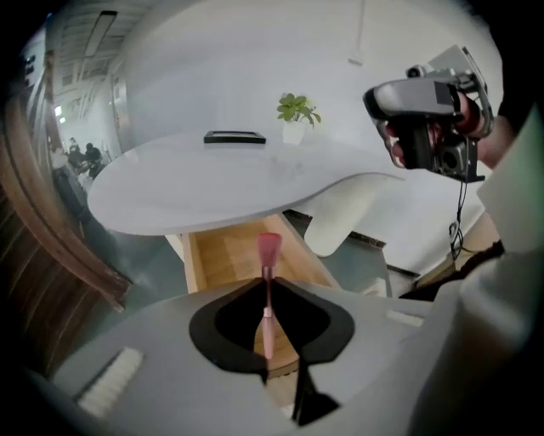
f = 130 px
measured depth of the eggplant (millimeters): Not in view.
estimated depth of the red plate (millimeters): Not in this picture.
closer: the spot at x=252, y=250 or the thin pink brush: thin pink brush
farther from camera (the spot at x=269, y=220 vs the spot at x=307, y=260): spot at x=269, y=220
